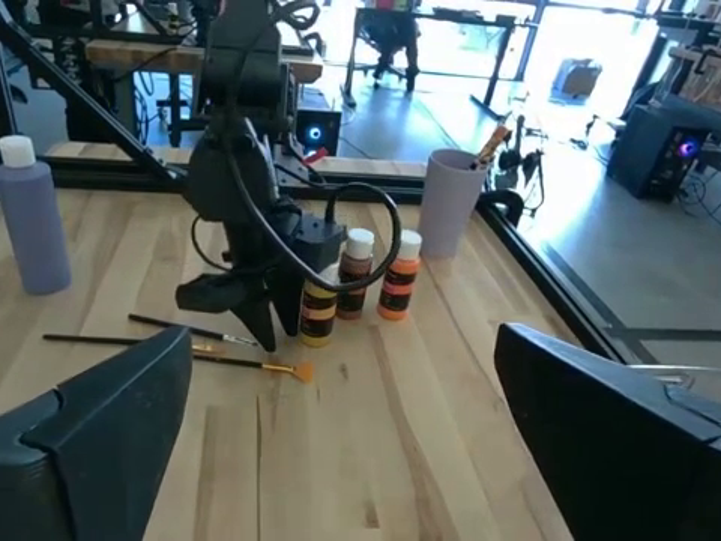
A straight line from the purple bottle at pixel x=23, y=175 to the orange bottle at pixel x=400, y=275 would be 0.381 m long.
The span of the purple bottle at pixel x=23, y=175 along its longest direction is 0.167 m.
